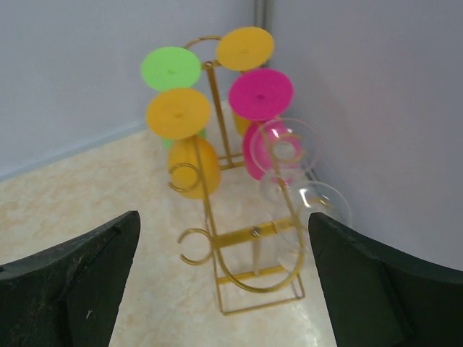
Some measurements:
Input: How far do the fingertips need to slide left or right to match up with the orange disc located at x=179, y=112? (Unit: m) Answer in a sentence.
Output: The left/right gap between the gripper fingers and the orange disc located at x=179, y=112 measures 0.056 meters to the left.
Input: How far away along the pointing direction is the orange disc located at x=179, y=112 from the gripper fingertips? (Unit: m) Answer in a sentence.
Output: The remaining forward travel before the fingers are even with the orange disc located at x=179, y=112 is 0.186 meters.
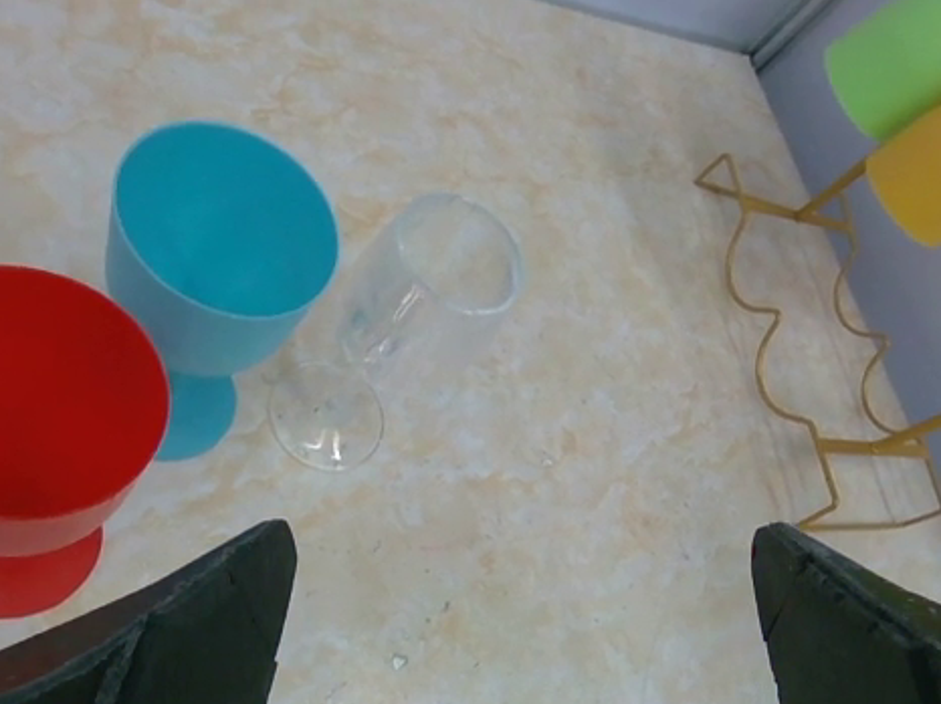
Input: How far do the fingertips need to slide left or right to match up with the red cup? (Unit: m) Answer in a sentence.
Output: The left/right gap between the gripper fingers and the red cup measures 0.180 meters to the left.
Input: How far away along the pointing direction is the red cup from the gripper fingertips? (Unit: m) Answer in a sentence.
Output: The remaining forward travel before the fingers are even with the red cup is 0.107 meters.
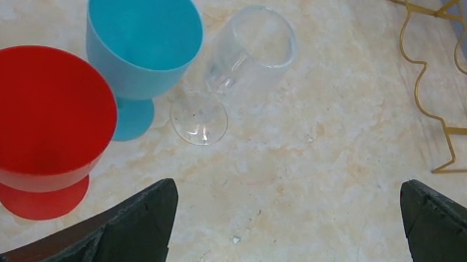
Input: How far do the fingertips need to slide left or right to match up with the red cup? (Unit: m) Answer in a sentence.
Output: The left/right gap between the gripper fingers and the red cup measures 0.174 meters to the left.
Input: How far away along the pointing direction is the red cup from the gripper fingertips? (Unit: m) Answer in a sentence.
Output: The remaining forward travel before the fingers are even with the red cup is 0.106 meters.
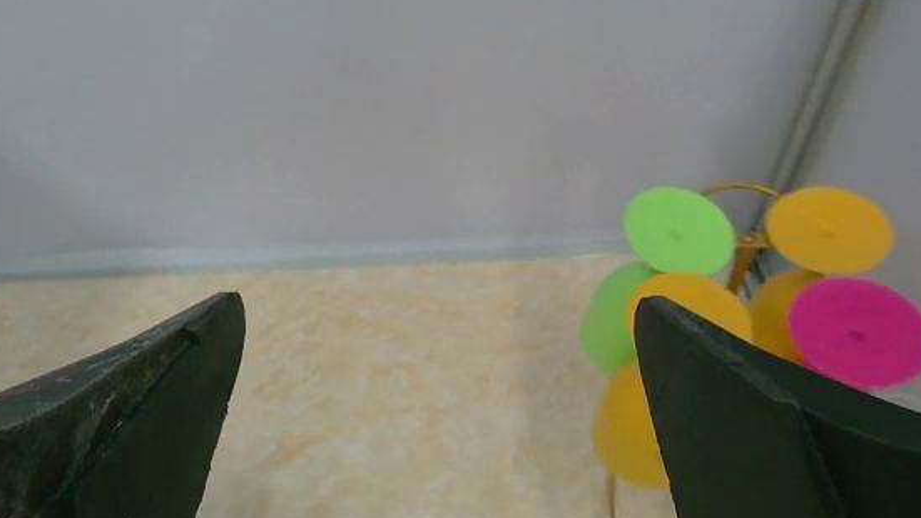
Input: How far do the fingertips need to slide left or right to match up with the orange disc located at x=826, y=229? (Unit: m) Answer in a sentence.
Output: The left/right gap between the gripper fingers and the orange disc located at x=826, y=229 measures 0.253 meters to the right.
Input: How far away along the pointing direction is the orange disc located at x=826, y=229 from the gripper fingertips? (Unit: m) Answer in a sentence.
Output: The remaining forward travel before the fingers are even with the orange disc located at x=826, y=229 is 0.190 meters.
